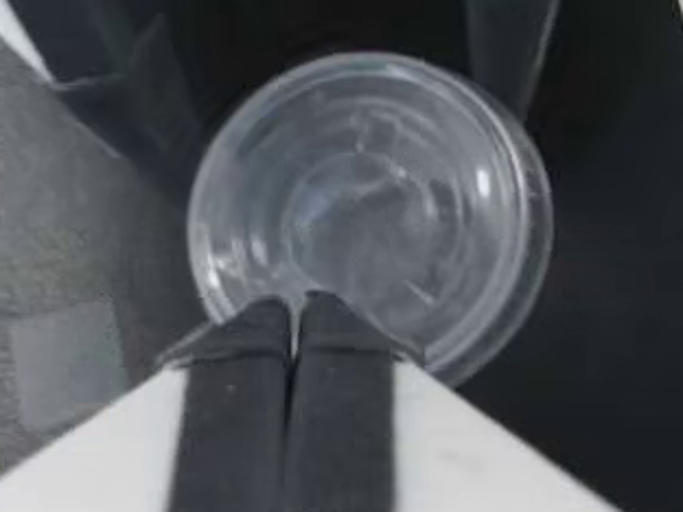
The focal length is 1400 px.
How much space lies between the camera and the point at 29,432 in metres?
0.217

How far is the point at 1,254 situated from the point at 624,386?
0.333ft

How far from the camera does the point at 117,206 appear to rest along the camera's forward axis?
222 mm

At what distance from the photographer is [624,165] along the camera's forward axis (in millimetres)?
203

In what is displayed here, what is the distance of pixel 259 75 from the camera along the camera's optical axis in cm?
21.9

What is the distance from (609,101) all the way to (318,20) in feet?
0.152

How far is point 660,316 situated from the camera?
19.7 centimetres

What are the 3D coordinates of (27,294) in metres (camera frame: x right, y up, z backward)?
(-0.051, -0.006, -0.223)

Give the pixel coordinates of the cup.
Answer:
(366, 213)

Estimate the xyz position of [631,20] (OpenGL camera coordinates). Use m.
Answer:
(0.042, 0.034, -0.209)

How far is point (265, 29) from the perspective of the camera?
22.1 centimetres

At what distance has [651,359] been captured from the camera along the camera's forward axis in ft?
0.643

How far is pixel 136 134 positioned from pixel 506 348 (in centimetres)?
6.4

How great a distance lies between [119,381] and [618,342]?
0.076m

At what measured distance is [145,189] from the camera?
0.221 metres

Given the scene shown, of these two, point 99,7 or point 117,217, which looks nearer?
point 99,7

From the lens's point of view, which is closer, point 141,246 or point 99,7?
point 99,7
